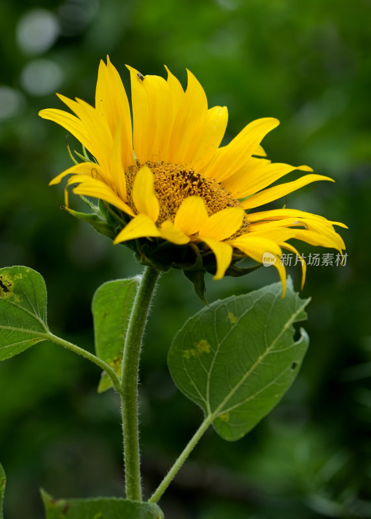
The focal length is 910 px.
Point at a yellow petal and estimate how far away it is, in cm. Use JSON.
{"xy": [115, 108], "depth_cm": 43.3}
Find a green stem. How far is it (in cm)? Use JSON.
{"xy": [132, 381], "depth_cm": 40.1}
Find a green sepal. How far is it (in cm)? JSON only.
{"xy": [93, 222], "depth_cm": 40.0}
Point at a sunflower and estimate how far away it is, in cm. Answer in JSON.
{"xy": [185, 174], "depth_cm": 46.5}
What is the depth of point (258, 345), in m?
0.44
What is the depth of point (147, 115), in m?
0.45
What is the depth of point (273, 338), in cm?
44.6
